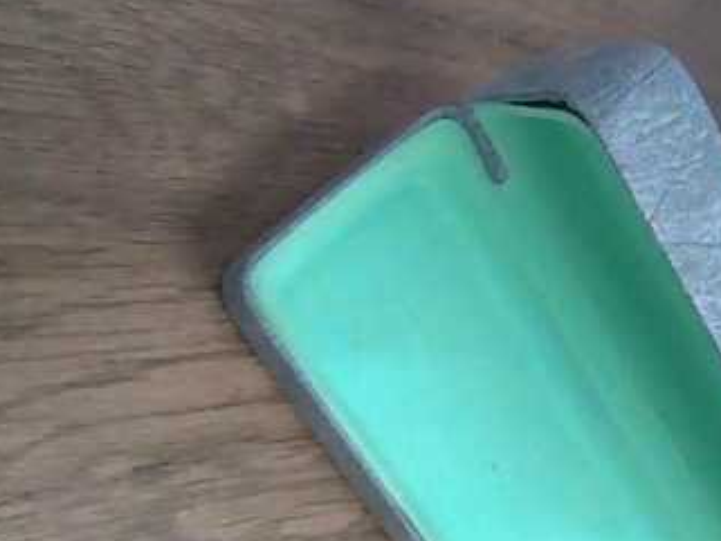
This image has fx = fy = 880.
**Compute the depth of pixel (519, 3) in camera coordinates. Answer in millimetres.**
246 mm.

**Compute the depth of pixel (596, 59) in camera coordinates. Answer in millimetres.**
144 mm.

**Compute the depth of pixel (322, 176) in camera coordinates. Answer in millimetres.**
202 mm.

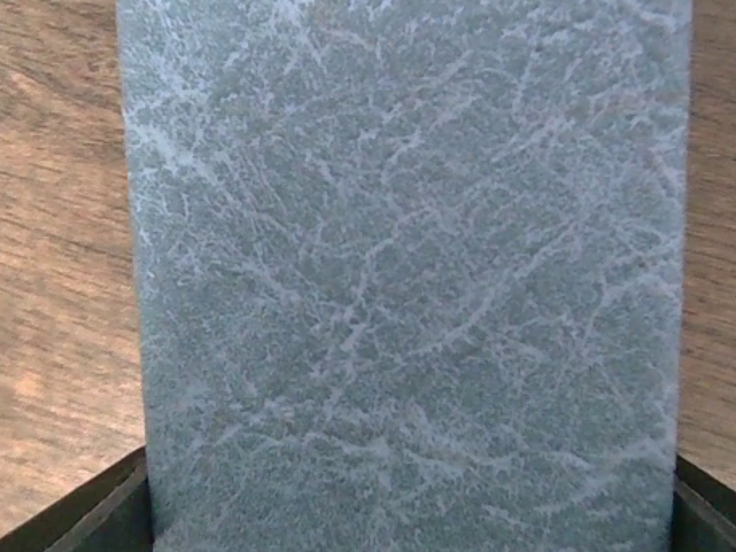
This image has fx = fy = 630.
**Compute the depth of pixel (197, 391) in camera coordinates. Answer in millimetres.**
78 mm.

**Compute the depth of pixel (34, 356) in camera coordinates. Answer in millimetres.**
120 mm.

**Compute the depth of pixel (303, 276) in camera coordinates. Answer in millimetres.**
74 mm.

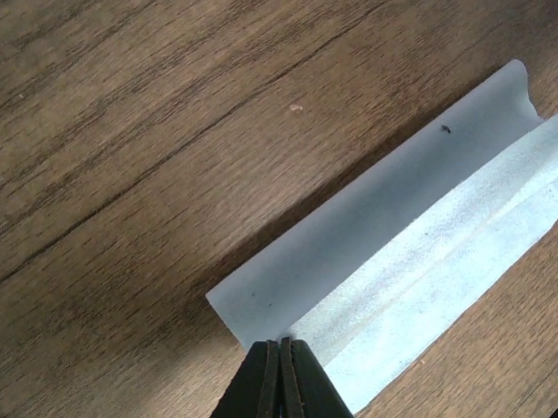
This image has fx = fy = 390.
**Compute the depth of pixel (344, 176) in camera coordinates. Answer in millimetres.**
131 mm.

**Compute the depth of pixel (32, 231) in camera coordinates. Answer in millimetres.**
107 mm.

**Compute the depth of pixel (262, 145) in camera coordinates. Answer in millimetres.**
123 mm.

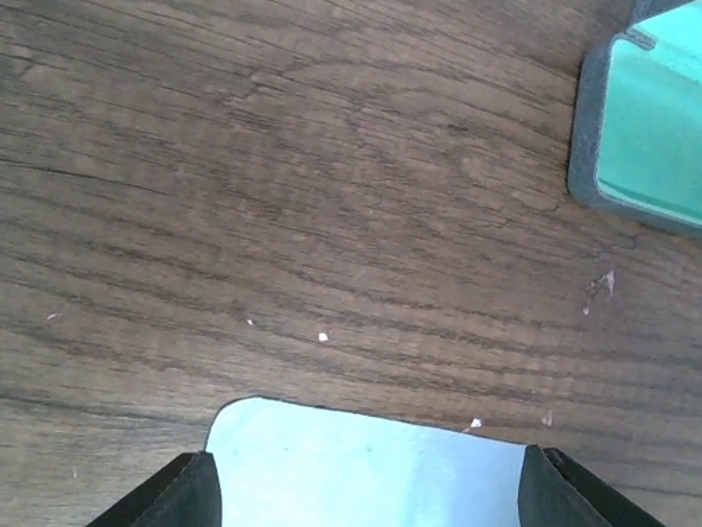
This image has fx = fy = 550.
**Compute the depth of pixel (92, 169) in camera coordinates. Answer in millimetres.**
157 mm.

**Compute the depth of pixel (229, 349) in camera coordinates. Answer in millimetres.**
169 mm.

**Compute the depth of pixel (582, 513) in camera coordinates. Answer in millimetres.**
67 mm.

